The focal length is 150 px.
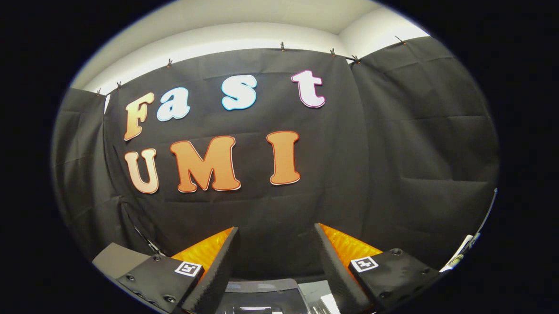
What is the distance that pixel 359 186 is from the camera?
0.843 metres

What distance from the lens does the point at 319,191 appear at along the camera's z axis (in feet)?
2.761

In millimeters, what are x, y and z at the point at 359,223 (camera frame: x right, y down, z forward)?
(546, 503, 833)

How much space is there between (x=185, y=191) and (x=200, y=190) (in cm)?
9.5

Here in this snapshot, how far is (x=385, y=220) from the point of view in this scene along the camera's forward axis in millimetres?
774

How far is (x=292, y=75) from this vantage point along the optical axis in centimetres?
80.6

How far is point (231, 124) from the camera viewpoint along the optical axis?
0.754 metres

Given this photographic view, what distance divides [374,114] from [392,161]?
1.234 ft

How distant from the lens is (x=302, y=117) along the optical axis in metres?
0.821

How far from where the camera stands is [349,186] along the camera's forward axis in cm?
84.5

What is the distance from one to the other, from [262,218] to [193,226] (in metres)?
0.443

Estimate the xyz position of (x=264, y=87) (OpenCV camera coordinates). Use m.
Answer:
(-0.084, -0.457, 0.779)

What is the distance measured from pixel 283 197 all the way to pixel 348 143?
524 mm

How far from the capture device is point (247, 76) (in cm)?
76.0

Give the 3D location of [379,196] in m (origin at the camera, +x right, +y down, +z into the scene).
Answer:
(0.654, 0.285, 0.806)

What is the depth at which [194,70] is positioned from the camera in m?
0.703

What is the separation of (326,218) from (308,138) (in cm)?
56.9

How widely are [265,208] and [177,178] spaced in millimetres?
531
